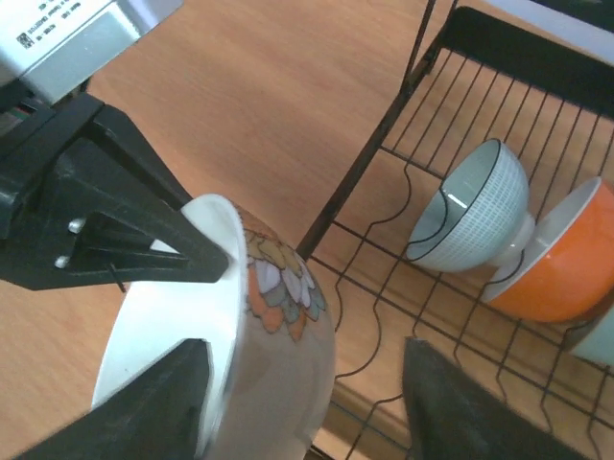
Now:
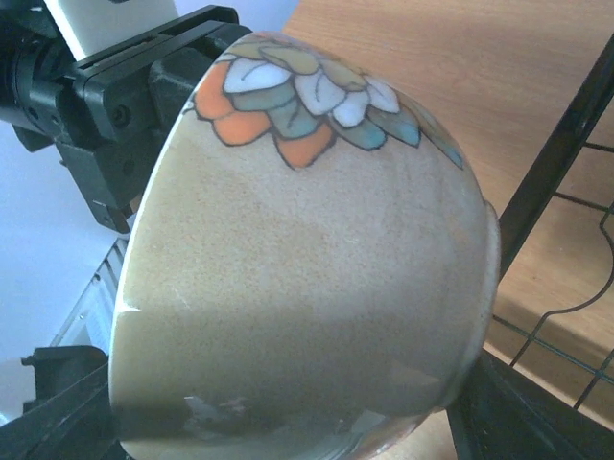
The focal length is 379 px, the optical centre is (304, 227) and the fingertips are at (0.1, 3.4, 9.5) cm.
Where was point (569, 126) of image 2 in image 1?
[327, 212]
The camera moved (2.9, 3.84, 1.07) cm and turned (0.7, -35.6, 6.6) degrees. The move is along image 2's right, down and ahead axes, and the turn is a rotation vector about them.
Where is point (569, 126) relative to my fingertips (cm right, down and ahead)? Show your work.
Same point in image 1: (327, 212)
Lens distortion: small
Without the rotation = (327, 212) rotated by (-0.7, 35.6, -6.6) degrees = (608, 193)
Disparity in y = 193 - 126 = 67 px
Pixels from centre = 193 - 227 = -34 px
Depth = (focal length * move down - pixels from centre * move ahead) / disparity = (379 * 3.84 - (-34) * 1.07) / 67 = (1455.36 - (-36.38)) / 67 = 1491.74 / 67 = 22.3 cm
Right of the camera: about 15.8 cm
Down from the camera: about -6.1 cm
From the fingertips = (right, down, depth) - fingertips = (15.8, -6.1, 22.3) - (0.1, 3.4, 9.5) = (15.7, -9.5, 12.8) cm
Would closing now pinch that exact spot? no
